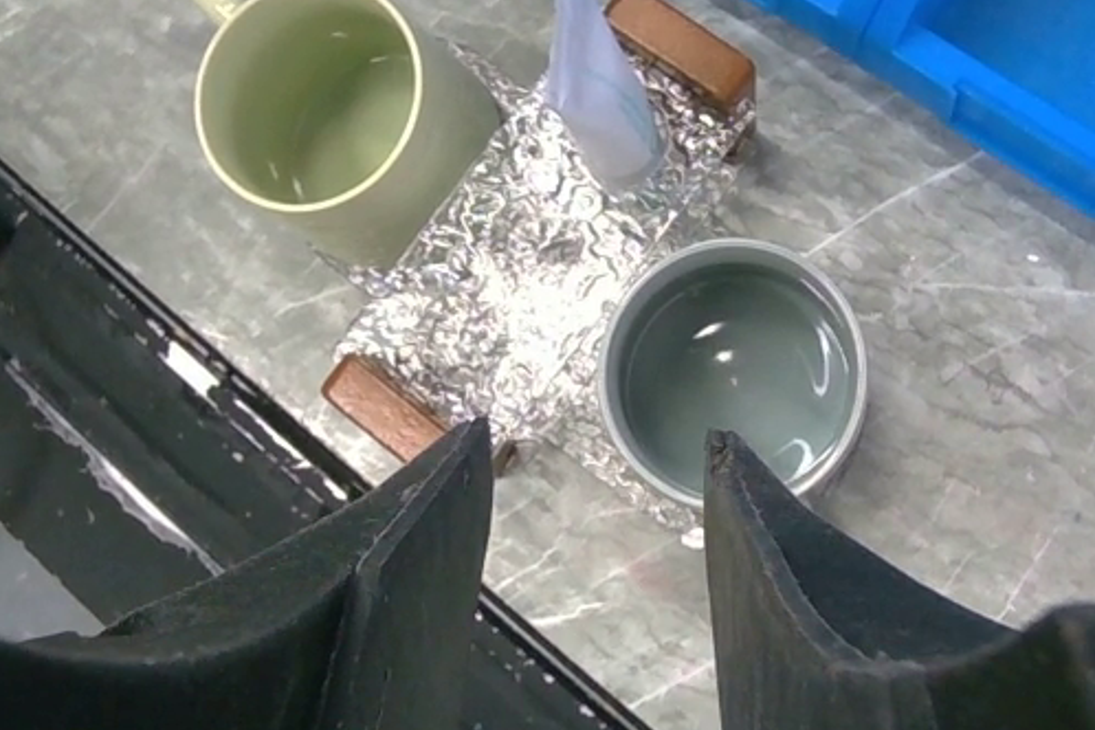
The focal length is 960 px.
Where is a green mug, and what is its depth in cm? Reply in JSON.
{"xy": [348, 117], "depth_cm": 43.3}
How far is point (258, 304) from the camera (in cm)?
44.0
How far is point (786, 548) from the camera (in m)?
0.093
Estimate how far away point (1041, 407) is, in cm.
38.6
